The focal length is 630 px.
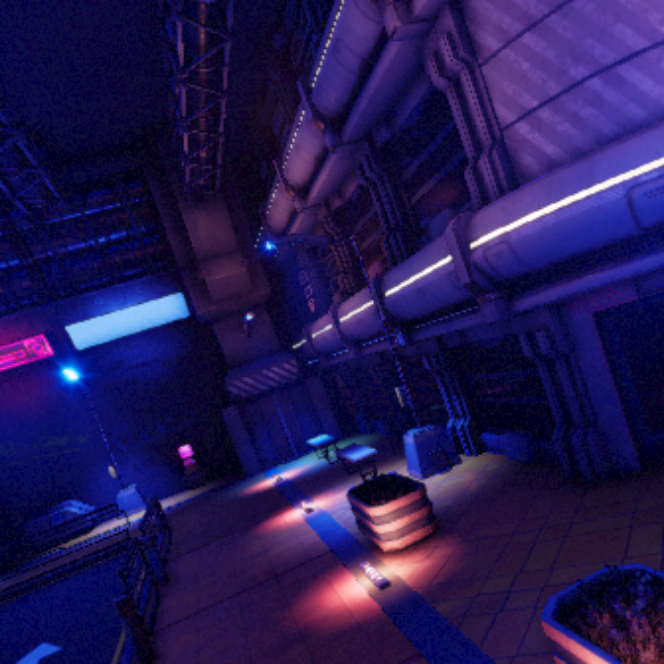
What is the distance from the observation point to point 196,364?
93.3 feet

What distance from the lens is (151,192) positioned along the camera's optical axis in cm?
2500

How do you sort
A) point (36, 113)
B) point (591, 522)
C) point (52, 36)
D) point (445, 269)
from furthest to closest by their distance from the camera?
point (36, 113), point (52, 36), point (445, 269), point (591, 522)

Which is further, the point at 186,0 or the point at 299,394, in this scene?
the point at 299,394

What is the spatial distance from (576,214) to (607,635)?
212 inches

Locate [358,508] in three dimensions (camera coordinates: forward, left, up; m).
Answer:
(11.11, -0.53, -3.19)

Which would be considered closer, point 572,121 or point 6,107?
point 572,121

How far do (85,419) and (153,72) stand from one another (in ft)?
46.5

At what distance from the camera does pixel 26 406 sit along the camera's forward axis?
27.1 meters

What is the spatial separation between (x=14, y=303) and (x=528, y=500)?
2270 cm

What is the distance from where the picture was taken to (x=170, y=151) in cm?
2380

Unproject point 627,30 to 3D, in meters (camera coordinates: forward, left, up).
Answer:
(8.04, -3.85, 3.86)

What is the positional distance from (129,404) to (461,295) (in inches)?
795

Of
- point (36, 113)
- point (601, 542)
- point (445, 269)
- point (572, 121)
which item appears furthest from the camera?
point (36, 113)

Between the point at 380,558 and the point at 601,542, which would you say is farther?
the point at 380,558

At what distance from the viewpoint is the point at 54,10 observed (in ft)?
52.8

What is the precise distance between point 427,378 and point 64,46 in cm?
1226

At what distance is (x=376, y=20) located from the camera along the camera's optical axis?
35.7ft

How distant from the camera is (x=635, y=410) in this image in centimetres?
923

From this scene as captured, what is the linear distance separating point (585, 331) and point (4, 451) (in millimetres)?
24452

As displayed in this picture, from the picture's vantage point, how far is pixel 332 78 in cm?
1315

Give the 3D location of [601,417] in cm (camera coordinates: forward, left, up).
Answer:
(944, -432, -137)

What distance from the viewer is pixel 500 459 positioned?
1316 cm
